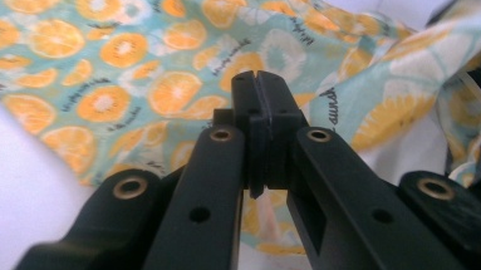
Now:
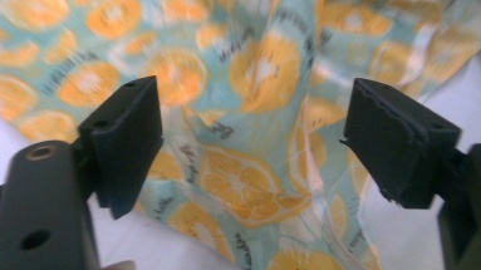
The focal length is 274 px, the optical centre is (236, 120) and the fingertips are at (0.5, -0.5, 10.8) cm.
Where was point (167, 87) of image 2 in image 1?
[171, 104]
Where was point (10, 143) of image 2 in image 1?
[32, 152]
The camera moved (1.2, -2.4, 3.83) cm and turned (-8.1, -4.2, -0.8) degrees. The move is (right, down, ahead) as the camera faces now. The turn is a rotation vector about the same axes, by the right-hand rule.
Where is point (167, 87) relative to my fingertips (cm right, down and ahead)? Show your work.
In image 1: (171, 104)
Lens distortion: small
Corrected for the turn = (171, 104) rotated by (8.1, 4.2, 0.8) degrees = (191, 64)
Shift in x = 191 - 167 = 24 px
Pixels from centre = 191 - 236 = -45 px
Depth = (focal length × move right - pixels from centre × move ahead) / shift = (274 × 1.2 - (-45) × 3.83) / 24 = (328.8 - (-172.35)) / 24 = 501.15 / 24 = 20.9 cm
Right of the camera = (x - centre x) × depth / focal length = (167 - 236) × 20.9 / 274 = -5.3 cm
Down from the camera = (y - centre y) × depth / focal length = (87 - 120) × 20.9 / 274 = -2.5 cm
Offset = (right, down, depth) - fingertips = (-5.3, -2.5, 20.9) - (0.5, -0.5, 10.8) = (-5.8, -2.0, 10.1) cm
If I closed now, would that point be between the fingertips? no
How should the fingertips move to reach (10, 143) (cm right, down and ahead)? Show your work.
In image 1: (32, 152)
Lens distortion: small
Corrected for the turn = (32, 152) rotated by (8.1, 4.2, 0.8) degrees = (63, 110)
Shift in x = 63 - 10 = 53 px
Pixels from centre = 63 - 236 = -173 px
Depth = (focal length × move right - pixels from centre × move ahead) / shift = (274 × 1.2 - (-173) × 3.83) / 53 = (328.8 - (-662.59)) / 53 = 991.39 / 53 = 18.7 cm
Right of the camera ≈ -15.6 cm
Down from the camera ≈ 1.6 cm
Offset = (right, down, depth) - fingertips = (-15.6, 1.6, 18.7) - (0.5, -0.5, 10.8) = (-16.1, 2.1, 7.9) cm
If I closed now, would that point be between the fingertips? no
